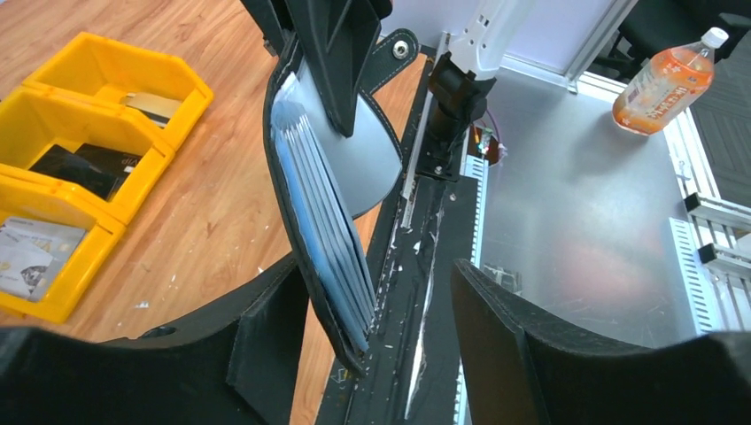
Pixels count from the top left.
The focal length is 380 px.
How wide should I open the fingers to get around the bottle? Roughly is fine. Use a full sentence.
Edge to edge, the bottle spans 111 mm.
Which is closer: the black slab, the bottle? Use a full sentence.
Of the black slab and the bottle, the lower depth value goes to the black slab.
checking depth order, the yellow bin or the card nearer the camera? Use a full sentence.
Between the yellow bin and the card, the one more in the foreground is the yellow bin.
